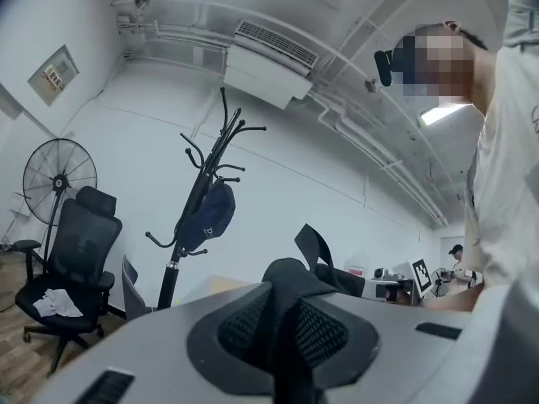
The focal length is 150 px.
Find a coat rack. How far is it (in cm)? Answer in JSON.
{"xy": [194, 197], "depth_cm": 53.7}
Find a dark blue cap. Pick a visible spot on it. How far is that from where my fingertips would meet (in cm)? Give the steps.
Where the fingertips would meet: at (284, 274), depth ≈ 11.0 cm
Dark blue cap: at (210, 210), depth ≈ 51.2 cm
Forward = object depth − fingertip depth = 51.2 − 11.0 = 40.2 cm
Right of the fingertips ≈ -23.4 cm
Down from the fingertips ≈ -3.3 cm
Distance = √(forward² + right² + down²) = √(40.2² + (-23.4)² + (-3.3)²) = 46.6 cm
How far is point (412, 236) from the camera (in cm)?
268.7
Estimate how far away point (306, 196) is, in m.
1.87
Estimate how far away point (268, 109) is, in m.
1.92
